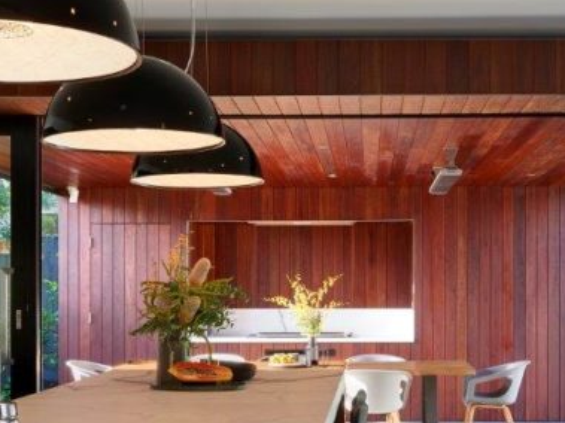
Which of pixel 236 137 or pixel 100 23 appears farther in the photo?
pixel 236 137

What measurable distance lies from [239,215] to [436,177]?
2385mm

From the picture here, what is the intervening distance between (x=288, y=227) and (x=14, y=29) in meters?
9.02

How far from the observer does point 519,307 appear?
1003cm

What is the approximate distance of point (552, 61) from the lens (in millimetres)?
5366

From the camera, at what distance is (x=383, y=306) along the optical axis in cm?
1097

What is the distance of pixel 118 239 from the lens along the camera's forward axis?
10.5m

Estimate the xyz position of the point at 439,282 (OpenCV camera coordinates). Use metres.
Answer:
(1.55, 0.70, 10.11)

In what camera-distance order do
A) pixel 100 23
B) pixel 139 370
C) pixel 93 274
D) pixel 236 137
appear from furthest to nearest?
1. pixel 93 274
2. pixel 139 370
3. pixel 236 137
4. pixel 100 23

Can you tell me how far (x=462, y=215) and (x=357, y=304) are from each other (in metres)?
1.59

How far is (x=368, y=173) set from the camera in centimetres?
925

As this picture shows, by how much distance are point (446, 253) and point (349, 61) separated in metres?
4.98

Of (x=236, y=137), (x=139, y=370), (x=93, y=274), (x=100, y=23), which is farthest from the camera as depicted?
(x=93, y=274)

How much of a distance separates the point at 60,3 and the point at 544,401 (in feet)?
29.3

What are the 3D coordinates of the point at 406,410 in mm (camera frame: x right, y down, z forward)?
(1247, 2003, 10260)

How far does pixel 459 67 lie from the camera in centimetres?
539

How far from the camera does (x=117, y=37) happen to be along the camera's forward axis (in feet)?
6.27

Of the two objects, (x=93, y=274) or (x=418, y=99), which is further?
(x=93, y=274)

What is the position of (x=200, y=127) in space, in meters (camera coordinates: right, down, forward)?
(-0.22, -0.23, 2.94)

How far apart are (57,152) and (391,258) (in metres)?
4.26

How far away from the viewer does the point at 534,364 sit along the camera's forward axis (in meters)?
9.92

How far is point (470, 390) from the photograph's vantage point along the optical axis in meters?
8.02
